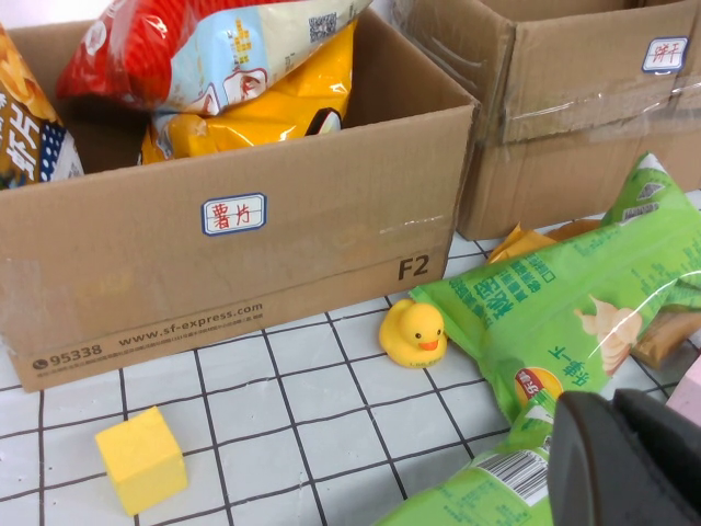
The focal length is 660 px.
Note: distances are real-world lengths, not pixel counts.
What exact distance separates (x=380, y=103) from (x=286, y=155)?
18.1cm

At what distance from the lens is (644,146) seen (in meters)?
0.549

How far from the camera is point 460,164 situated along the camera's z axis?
1.423 feet

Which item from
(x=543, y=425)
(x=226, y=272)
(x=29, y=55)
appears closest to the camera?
(x=543, y=425)

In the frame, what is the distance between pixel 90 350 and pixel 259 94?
0.655 feet

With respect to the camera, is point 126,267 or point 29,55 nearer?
point 126,267

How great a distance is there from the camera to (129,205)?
13.90 inches

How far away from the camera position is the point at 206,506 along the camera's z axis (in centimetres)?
36.8

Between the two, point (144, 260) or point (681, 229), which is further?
point (681, 229)

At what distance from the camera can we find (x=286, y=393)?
16.83 inches

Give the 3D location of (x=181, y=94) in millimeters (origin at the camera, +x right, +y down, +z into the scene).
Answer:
(-100, -107, 402)

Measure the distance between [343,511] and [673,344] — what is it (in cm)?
24.5

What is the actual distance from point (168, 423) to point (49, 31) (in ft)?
0.940

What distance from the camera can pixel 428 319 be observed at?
42.8 centimetres

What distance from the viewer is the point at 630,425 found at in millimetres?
96

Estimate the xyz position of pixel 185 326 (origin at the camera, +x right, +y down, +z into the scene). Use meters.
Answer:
(-0.104, 0.036, 0.431)

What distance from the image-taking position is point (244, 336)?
1.512ft

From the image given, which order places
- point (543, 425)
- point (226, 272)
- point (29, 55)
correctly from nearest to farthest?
point (543, 425) < point (226, 272) < point (29, 55)

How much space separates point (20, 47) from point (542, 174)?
39.4cm

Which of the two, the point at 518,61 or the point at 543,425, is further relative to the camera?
the point at 518,61

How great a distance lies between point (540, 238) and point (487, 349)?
5.18 inches

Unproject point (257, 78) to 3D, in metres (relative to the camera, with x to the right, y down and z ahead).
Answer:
(-0.058, -0.128, 0.440)

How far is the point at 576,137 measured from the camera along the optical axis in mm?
510
